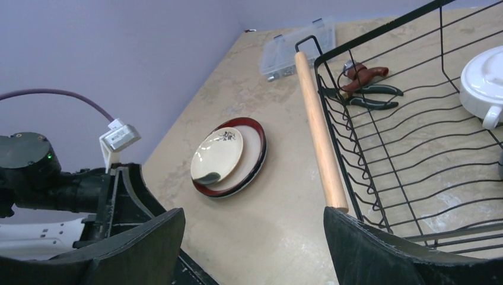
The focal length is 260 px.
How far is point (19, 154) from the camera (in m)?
0.303
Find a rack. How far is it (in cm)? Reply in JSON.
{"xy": [416, 151], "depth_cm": 41.1}
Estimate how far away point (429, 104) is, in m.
0.442
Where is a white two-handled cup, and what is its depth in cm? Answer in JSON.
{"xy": [481, 90], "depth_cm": 34.2}
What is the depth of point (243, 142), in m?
0.587
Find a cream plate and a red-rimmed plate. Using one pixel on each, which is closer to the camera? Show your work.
Cream plate: at (217, 155), depth ≈ 61.5 cm
Red-rimmed plate: at (231, 185), depth ≈ 54.1 cm
Depths: 54.1 < 61.5
Closer to the camera: red-rimmed plate
